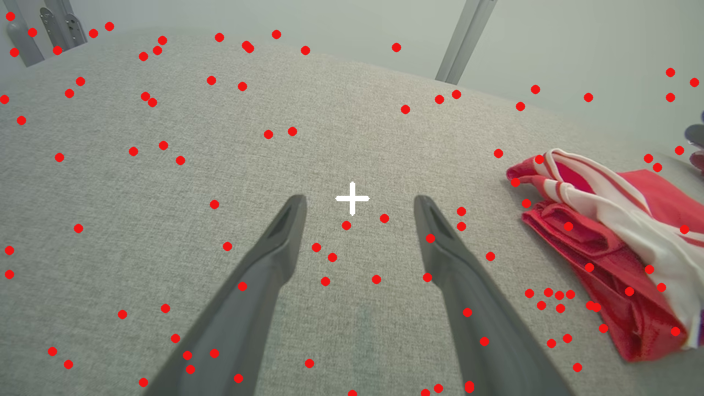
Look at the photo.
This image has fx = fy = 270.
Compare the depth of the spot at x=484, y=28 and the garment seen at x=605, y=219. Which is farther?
the spot at x=484, y=28

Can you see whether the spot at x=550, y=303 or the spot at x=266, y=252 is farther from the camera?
the spot at x=550, y=303

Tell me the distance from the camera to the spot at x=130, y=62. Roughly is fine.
10 in

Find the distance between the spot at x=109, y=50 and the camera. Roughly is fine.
11 in

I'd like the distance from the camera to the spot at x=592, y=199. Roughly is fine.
7 in

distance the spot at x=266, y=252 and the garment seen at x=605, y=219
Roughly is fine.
8 in

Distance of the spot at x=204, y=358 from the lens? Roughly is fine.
2 in

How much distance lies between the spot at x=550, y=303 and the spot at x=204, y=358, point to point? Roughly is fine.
8 in

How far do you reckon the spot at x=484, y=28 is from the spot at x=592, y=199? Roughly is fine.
25 in

